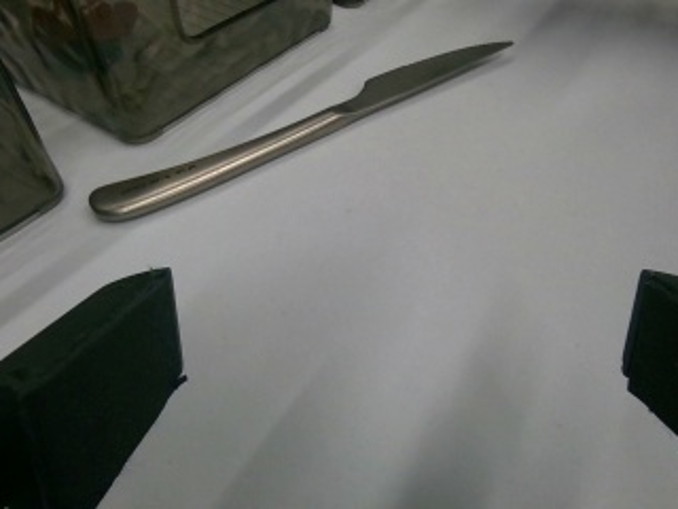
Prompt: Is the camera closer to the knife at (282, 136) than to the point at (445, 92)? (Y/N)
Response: Y.

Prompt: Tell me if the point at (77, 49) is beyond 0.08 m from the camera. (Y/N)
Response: Y.

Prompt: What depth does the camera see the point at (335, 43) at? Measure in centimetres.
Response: The camera is 26.3 cm from the point at (335, 43).

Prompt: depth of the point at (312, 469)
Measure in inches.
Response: Approximately 4.8 in.

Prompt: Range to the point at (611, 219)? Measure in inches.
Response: Close to 7.4 in.

